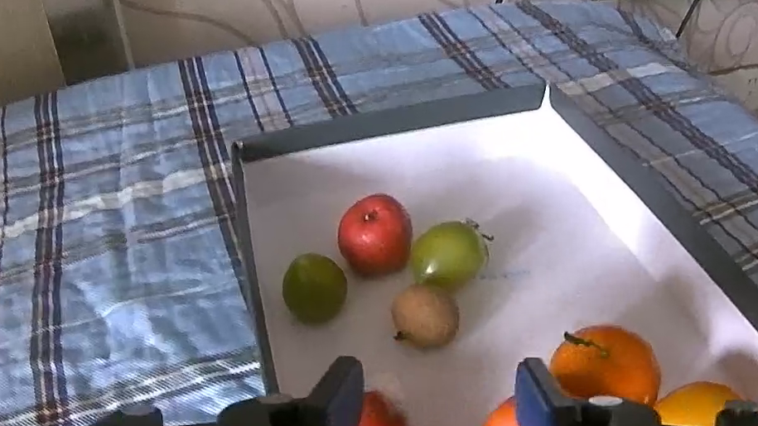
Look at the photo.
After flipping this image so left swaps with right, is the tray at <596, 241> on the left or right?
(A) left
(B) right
A
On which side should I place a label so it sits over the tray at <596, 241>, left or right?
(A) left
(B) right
B
